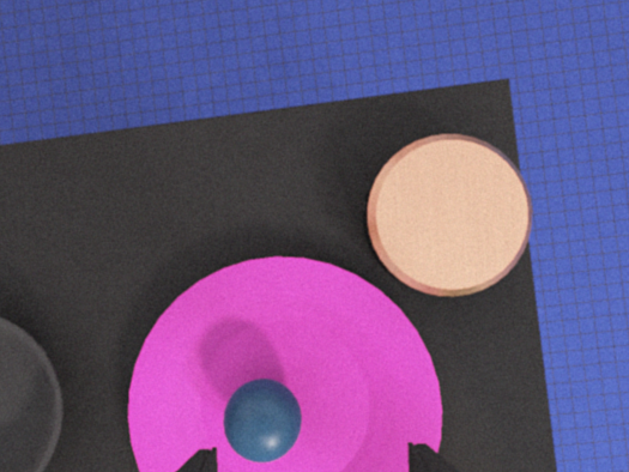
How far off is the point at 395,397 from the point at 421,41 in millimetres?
1055

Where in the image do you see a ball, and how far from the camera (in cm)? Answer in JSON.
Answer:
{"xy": [262, 421], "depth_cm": 22.3}

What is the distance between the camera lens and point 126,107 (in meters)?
1.123

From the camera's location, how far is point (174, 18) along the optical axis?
3.699 ft

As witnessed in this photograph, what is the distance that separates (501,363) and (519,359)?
1.1 centimetres

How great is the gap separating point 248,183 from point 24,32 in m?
1.209

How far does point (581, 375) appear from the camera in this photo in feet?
3.611

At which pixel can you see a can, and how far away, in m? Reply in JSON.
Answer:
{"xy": [448, 215], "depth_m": 0.235}

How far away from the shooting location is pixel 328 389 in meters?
0.264

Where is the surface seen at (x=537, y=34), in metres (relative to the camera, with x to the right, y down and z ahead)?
(0.536, -0.486, 1.121)

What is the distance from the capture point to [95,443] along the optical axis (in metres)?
0.268

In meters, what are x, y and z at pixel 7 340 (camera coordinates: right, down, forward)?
(-0.185, 0.063, 0.263)

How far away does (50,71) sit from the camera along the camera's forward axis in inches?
44.35

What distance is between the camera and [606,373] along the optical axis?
43.33 inches

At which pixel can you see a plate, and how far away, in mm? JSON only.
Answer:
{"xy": [332, 375], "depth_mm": 265}

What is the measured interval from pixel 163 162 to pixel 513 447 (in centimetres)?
26.8

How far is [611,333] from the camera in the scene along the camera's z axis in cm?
110.3
